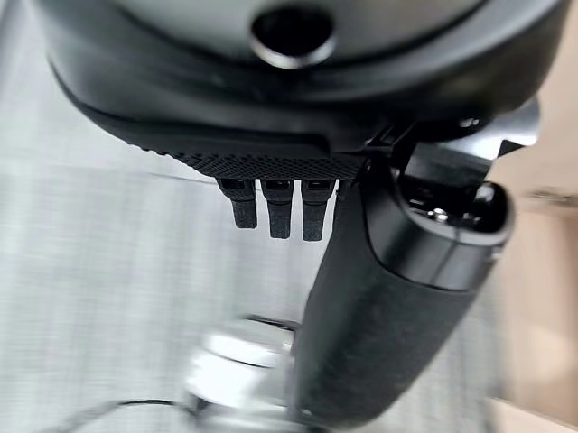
the surface at column 269, row 251 depth value (inches):
21.5
lens-to-surface at column 143, row 264 distance (inches):
20.0
closest to lens, the surface at column 493, row 342 or the surface at column 550, row 128:
surface at column 550, row 128
estimated depth of the surface at column 141, row 254 (inches):
20.1
the surface at column 282, row 321 depth estimate (inches):
20.7
the surface at column 557, row 239 z-depth (inches):
22.5
the surface at column 557, row 239 / the surface at column 143, row 264 distance (inches):
33.0
Euclidean distance the surface at column 550, row 128 to the surface at column 141, row 254 (inches):
27.5
